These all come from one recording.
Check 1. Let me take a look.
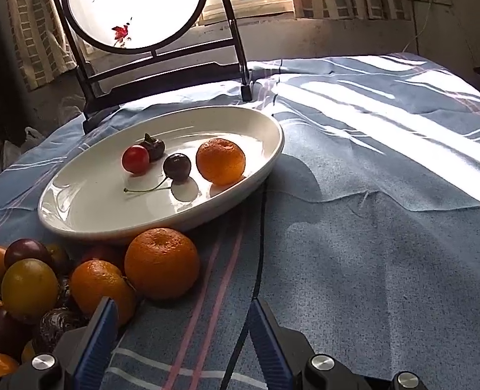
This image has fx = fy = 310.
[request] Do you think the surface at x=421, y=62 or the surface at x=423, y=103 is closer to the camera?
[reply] Looks like the surface at x=423, y=103.
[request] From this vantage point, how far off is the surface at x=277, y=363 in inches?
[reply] 3.2 inches, roughly.
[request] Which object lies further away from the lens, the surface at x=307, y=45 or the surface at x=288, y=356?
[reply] The surface at x=307, y=45 is further.
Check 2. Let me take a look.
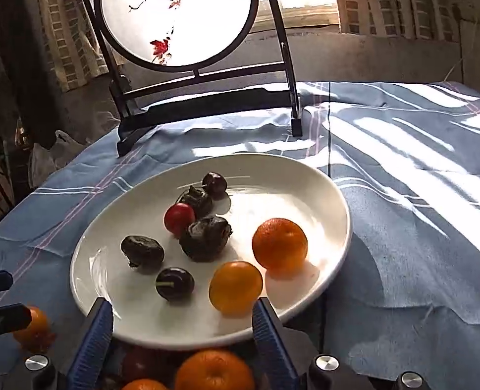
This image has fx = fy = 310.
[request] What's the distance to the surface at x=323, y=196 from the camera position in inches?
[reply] Looks like 11.2 inches.
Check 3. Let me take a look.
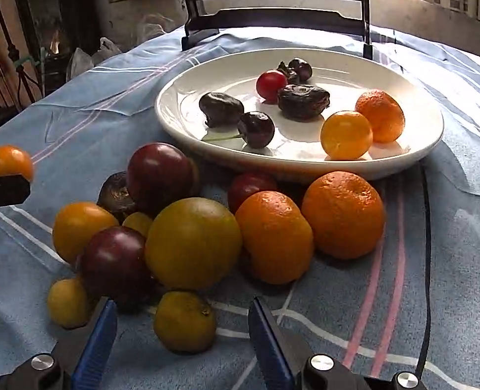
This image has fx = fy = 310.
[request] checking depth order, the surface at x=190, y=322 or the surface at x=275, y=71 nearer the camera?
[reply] That's the surface at x=190, y=322.
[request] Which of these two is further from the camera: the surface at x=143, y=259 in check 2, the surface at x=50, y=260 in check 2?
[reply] The farther one is the surface at x=50, y=260 in check 2.
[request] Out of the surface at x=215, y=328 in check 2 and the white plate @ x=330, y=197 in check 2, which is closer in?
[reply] The surface at x=215, y=328 in check 2 is closer to the camera.
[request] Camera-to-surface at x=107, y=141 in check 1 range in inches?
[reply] The surface at x=107, y=141 in check 1 sits about 15.0 inches away.
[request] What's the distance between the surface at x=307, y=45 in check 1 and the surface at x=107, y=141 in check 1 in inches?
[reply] I'd say 40.8 inches.
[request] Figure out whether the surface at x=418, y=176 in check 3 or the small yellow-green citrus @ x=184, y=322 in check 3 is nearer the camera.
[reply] The small yellow-green citrus @ x=184, y=322 in check 3 is closest.
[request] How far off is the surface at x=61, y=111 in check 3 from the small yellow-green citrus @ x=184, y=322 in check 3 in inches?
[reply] It's about 15.1 inches.
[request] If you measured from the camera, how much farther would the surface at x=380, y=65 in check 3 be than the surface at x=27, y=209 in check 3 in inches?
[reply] My estimate is 3.5 inches.
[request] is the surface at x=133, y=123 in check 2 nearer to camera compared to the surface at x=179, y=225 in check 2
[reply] Nope.
